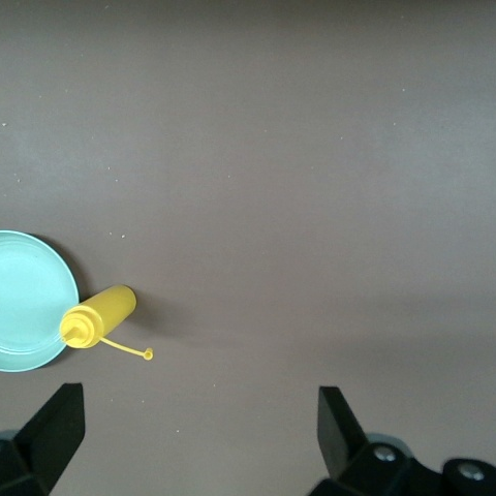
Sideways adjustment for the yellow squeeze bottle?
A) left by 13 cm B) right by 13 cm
A
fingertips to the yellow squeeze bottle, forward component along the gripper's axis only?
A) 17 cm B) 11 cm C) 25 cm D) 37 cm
C
